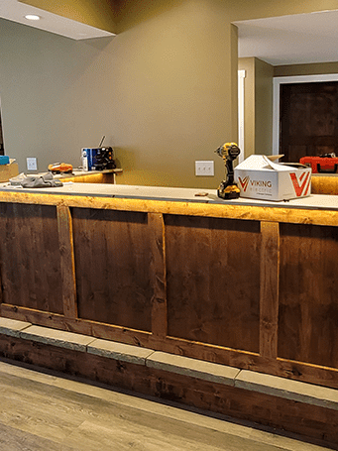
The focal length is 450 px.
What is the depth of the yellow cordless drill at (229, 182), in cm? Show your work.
Opposite edges: (228, 142), (227, 199)
Actual size ≈ 27.0 cm
Size in the image = √((228 - 227)² + (199 - 142)²) = 57 px
Depth = focal length × actual size / size in the image = 450 × 27.0 / 57 = 213.2 cm
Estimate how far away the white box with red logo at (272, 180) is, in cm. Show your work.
Opposite edges: (233, 174), (311, 182)
Actual size ≈ 35.4 cm
Size in the image = √((311 - 233)² + (182 - 174)²) = 78 px
Depth = focal length × actual size / size in the image = 450 × 35.4 / 78 = 204.2 cm
